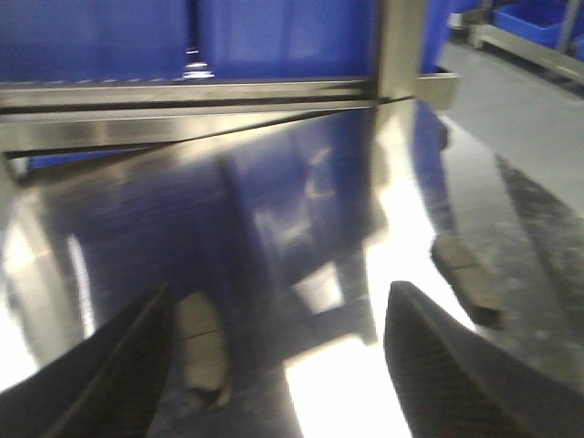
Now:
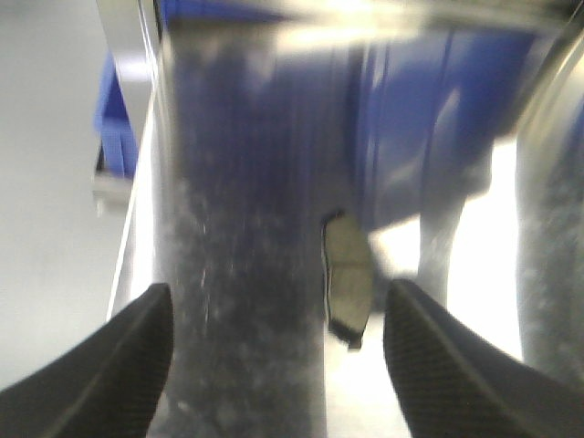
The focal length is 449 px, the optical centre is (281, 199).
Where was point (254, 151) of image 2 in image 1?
[107, 264]
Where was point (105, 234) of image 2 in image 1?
hidden
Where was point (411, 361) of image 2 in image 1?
on the gripper
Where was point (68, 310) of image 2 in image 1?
out of view
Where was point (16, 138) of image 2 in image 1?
out of view
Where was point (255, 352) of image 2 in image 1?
out of view
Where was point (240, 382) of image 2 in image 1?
out of view
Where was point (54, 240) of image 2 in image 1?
out of view
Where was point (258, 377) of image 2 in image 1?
out of view
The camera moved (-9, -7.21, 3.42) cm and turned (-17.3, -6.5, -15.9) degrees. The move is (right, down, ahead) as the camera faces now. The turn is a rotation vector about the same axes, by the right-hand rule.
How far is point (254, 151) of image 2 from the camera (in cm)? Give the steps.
Same point in image 1: (107, 264)
Lens distortion: small
With the camera's turn undone = (107, 264) rotated by (17.3, 6.5, 15.9) degrees = (169, 87)
Disparity in x = 169 - 254 = -85 px
Pixels from centre = 169 - 281 = -112 px
Depth = (focal length * move right - pixels from centre * move ahead) / disparity = (449 * (-9) - (-112) * 3.42) / (-85) = (-4041 - (-383.04)) / (-85) = -3657.96 / (-85) = 43.0 cm
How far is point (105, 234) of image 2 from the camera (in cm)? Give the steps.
Same point in image 1: hidden, so can't triangulate
Estimated depth ~ 127.7 cm
